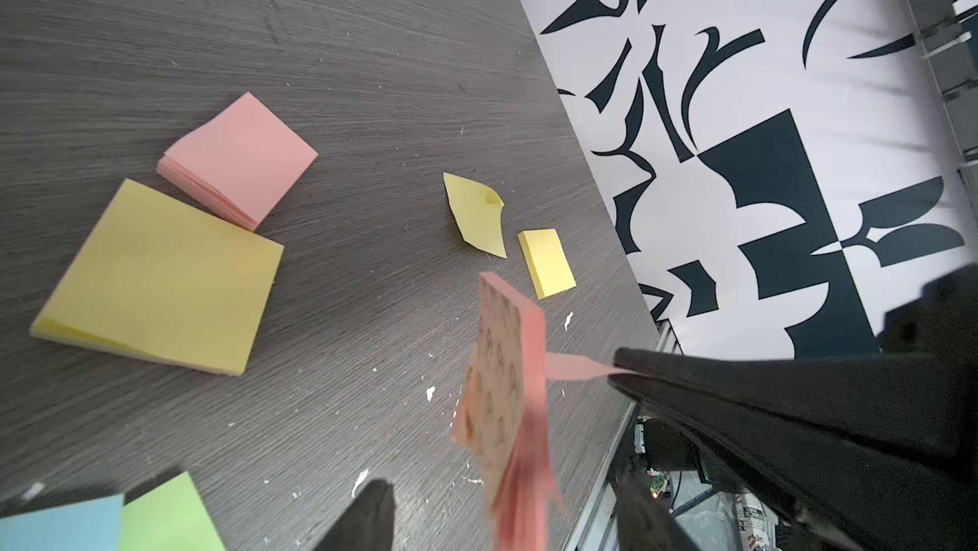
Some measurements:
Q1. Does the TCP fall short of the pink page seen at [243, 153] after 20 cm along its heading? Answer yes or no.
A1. No

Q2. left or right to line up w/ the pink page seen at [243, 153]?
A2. left

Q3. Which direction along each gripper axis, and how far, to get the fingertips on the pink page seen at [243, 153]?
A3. 14.9 cm to the left; 5.5 cm up; 16.8 cm forward

